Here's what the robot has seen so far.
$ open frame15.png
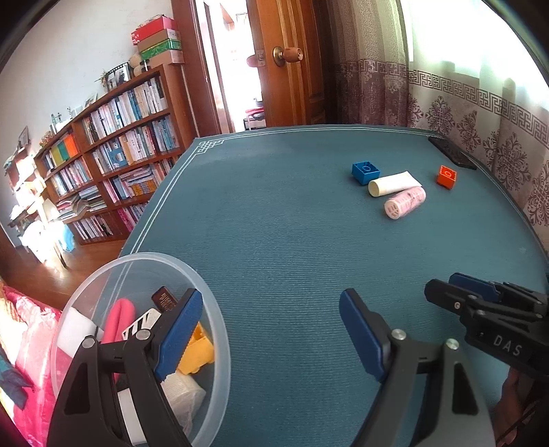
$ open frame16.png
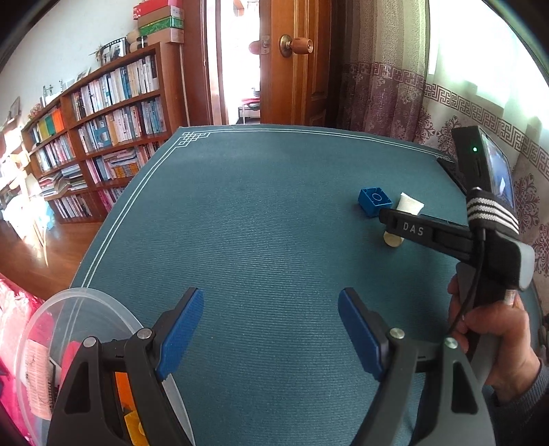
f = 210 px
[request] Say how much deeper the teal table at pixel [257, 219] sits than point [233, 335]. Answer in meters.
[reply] 0.085
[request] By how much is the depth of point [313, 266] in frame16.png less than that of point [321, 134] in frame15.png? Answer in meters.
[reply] 0.257
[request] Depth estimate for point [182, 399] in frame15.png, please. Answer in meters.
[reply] 0.096
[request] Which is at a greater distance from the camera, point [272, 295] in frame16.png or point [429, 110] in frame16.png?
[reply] point [429, 110] in frame16.png
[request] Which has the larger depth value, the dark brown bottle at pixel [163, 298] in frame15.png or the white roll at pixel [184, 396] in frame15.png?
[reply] dark brown bottle
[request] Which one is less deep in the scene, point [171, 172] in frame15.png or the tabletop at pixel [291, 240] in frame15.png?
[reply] tabletop at pixel [291, 240] in frame15.png
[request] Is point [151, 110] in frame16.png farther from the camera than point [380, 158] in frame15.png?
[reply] yep
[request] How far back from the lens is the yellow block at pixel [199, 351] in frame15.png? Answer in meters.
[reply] 0.122
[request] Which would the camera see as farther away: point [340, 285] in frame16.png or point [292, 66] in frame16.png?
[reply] point [292, 66] in frame16.png
